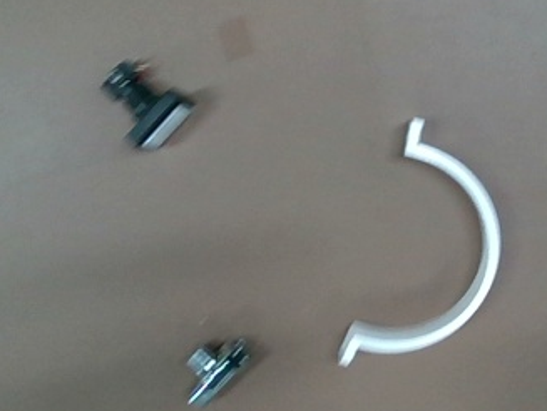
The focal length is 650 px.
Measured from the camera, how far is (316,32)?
1.605 ft

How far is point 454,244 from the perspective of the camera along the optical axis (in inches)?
19.60

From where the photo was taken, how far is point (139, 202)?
52.5 centimetres

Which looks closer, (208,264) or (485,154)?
(485,154)

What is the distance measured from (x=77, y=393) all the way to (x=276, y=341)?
0.17m

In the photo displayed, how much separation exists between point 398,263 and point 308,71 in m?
0.17

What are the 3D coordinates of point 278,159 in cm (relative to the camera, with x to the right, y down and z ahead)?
(0.5, -3.6, 50.6)

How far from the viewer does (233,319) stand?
529 millimetres

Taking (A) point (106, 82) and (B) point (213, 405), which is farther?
(B) point (213, 405)

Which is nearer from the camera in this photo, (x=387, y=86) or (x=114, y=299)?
(x=387, y=86)

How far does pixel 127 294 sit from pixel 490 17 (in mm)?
358

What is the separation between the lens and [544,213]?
0.49 meters

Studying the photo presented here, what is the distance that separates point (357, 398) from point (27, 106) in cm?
35.2

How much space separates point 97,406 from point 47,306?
0.309 ft

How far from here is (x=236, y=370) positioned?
0.53 meters

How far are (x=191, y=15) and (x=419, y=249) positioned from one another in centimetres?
25.2

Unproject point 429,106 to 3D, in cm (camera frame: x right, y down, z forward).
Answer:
(11.9, -7.6, 48.6)

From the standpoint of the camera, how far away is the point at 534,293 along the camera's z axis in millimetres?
495

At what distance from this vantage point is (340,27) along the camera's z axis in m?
0.49

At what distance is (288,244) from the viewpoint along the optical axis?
20.26 inches

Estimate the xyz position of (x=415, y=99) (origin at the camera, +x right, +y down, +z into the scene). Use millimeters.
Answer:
(109, -81, 487)
